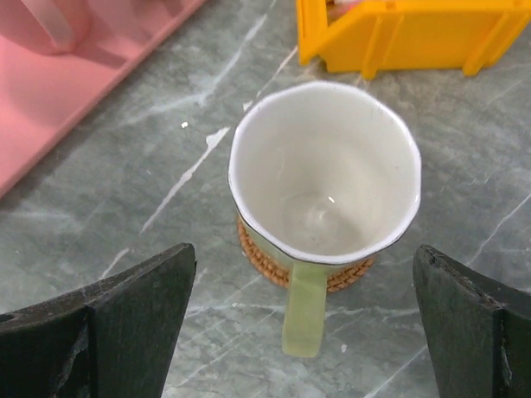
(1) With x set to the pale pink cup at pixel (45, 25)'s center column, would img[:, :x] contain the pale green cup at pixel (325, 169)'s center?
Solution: No
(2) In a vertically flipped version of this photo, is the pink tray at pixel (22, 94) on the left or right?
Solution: Left
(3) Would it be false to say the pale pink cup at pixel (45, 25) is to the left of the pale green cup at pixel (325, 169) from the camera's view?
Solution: No
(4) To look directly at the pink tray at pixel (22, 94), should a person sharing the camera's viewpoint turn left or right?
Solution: Left
